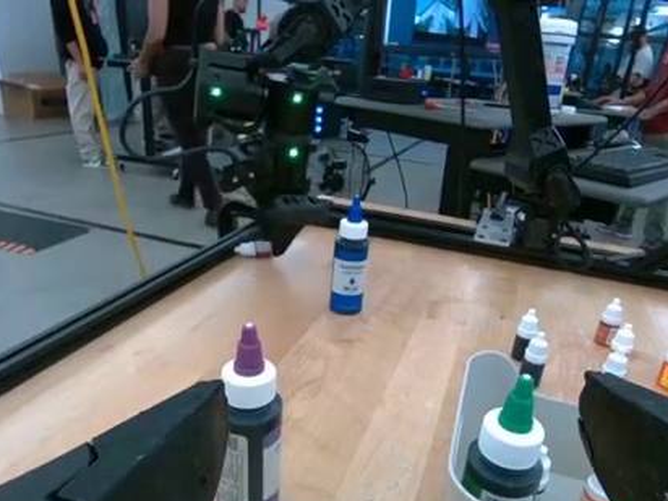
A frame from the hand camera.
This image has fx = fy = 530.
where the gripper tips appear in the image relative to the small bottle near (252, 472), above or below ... above
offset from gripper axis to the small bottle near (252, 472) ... 6 cm to the left; 12 cm down
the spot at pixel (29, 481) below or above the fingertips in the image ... below
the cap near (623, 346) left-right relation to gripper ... right
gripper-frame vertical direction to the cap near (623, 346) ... down
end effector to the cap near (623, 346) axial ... 31 cm
